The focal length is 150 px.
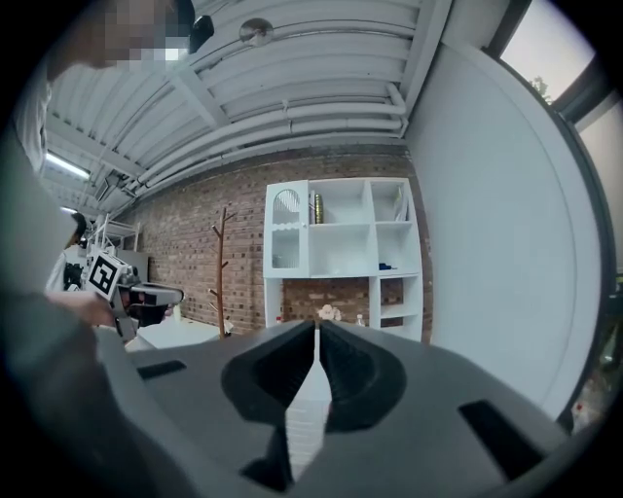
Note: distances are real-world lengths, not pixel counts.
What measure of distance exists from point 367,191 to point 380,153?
2.441 feet

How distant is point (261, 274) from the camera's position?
1.238 metres

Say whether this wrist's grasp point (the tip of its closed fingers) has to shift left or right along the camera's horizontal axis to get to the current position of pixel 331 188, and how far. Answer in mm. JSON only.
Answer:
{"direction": "right", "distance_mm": 120}

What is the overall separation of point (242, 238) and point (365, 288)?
3.851 ft

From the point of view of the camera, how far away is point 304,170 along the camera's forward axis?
4.341ft

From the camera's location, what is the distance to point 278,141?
1.239 meters

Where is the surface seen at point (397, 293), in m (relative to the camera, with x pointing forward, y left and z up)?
(1.082, -0.665, -0.368)

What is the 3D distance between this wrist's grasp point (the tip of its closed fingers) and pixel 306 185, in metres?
0.961

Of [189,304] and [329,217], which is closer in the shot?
[329,217]

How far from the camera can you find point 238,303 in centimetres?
123.1

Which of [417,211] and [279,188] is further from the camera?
[417,211]

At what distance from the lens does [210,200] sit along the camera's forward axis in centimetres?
142.2

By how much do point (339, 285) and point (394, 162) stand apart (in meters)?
1.288

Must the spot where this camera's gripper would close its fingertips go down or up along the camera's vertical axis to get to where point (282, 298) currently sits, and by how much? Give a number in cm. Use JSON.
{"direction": "down", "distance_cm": 37.0}

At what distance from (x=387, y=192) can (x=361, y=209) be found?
244 mm

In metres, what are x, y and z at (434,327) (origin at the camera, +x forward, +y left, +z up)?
(0.970, -1.020, -0.682)

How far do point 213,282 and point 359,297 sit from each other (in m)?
1.390

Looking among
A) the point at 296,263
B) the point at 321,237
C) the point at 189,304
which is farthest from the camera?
the point at 189,304

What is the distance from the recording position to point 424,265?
3.568 feet

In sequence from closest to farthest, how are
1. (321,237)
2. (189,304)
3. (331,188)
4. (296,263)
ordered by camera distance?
1. (296,263)
2. (331,188)
3. (321,237)
4. (189,304)

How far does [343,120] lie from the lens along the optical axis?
1010 millimetres

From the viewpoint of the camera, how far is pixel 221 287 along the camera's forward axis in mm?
849

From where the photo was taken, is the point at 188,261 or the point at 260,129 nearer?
the point at 260,129

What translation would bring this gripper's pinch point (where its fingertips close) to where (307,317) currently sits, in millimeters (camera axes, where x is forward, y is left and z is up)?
(1040, 65, -521)

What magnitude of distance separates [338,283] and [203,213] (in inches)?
63.72

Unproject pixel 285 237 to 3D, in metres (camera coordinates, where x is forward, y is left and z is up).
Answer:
(0.917, 0.191, 0.065)

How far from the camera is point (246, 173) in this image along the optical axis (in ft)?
4.611
